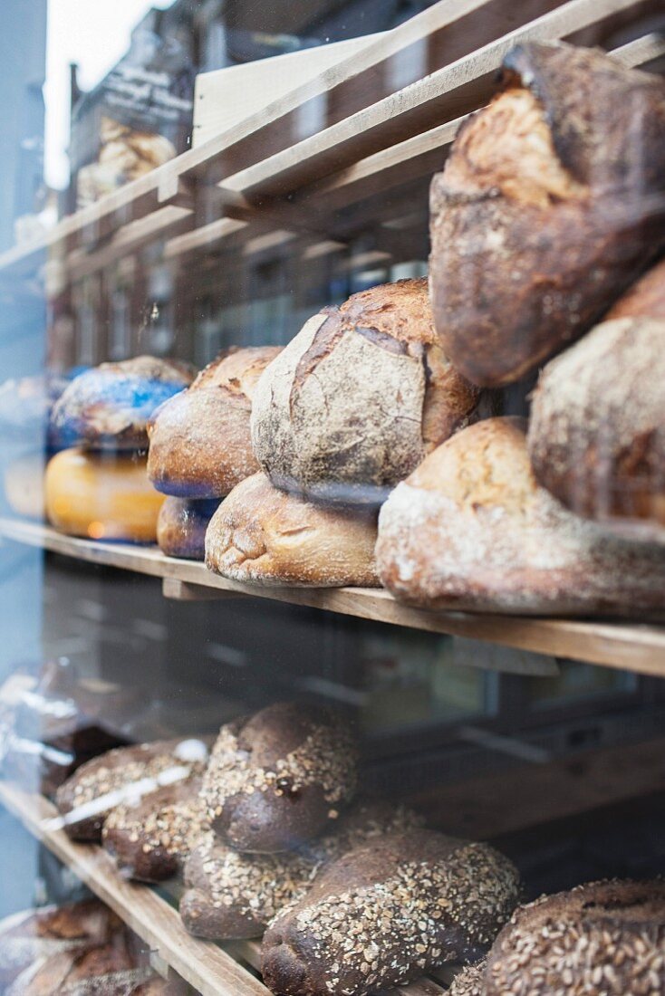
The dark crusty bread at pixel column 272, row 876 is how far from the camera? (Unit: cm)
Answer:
roughly 129.2 centimeters
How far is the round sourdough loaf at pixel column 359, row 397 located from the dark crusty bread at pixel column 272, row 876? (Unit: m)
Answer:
roughly 0.496 meters
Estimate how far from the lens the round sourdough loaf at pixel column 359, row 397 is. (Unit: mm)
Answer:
roughly 1087 millimeters
